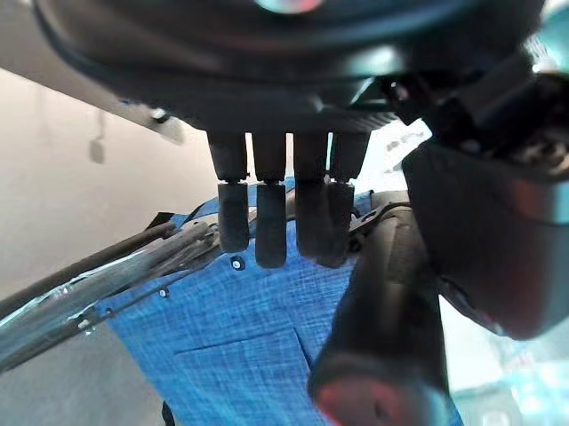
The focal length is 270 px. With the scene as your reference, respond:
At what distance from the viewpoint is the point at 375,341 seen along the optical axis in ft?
0.188

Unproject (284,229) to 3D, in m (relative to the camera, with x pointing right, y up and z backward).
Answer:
(-0.006, -0.003, -0.121)

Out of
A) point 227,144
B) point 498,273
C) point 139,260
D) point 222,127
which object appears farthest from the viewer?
point 139,260

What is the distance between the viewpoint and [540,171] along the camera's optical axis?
0.141 feet

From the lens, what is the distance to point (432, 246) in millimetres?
73

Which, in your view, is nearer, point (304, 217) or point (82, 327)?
point (304, 217)

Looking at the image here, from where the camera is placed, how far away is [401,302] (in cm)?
6.5

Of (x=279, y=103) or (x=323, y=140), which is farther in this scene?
(x=323, y=140)

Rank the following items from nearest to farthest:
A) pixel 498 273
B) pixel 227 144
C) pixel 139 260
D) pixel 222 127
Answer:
1. pixel 498 273
2. pixel 222 127
3. pixel 227 144
4. pixel 139 260

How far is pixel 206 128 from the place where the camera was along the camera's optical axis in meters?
0.079

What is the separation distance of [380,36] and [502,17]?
0.067 feet

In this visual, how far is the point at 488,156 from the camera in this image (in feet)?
0.157

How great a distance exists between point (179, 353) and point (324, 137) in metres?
0.180

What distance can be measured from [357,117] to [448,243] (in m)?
0.040

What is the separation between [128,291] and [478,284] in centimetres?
20.1

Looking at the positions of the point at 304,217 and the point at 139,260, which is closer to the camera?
the point at 304,217

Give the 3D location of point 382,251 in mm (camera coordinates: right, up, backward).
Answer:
(26, -9, -83)

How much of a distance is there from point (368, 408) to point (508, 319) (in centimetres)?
3.8

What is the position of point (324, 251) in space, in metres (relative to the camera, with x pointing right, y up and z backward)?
(0.011, -0.012, -0.110)

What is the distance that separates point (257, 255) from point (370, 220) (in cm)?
6.1

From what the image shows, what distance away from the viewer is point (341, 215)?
0.116 metres

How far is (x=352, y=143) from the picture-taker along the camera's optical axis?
10.8cm

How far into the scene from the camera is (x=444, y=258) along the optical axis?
0.233 ft
